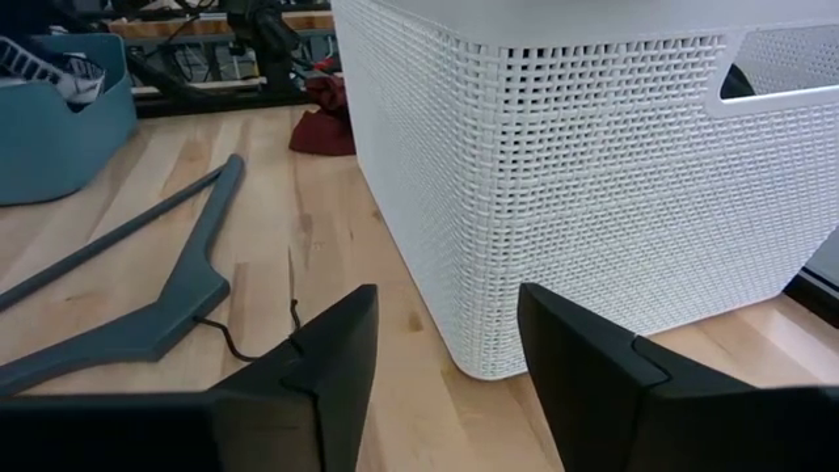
Query: The gripper should point straight at the basket near (569, 171). How far must it move in each in-plane direction? (in inches) Answer in a sentence.
Result: Lining the jaws up with the basket near (569, 171) requires a translation of 2.0 inches right and 0.8 inches up.
Query: how much further forward from the gripper tips to the basket near (569, 171)
(in inches) Answer in a sentence.
Result: Looking down the gripper's axis, the fingertips are behind the basket near (569, 171) by 3.0 inches.
